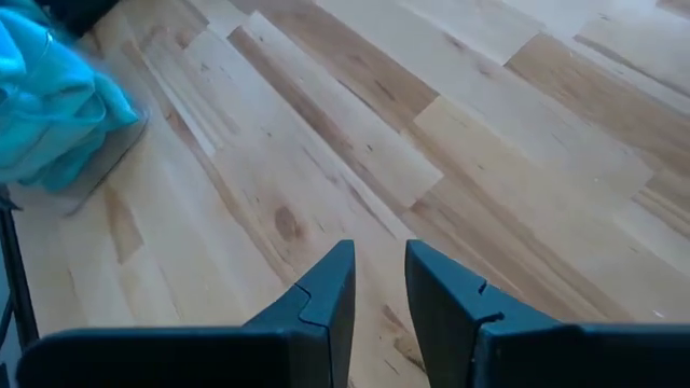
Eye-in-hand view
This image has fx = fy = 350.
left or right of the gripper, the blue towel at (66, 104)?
Left.
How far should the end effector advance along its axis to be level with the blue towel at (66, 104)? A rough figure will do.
21 centimetres.
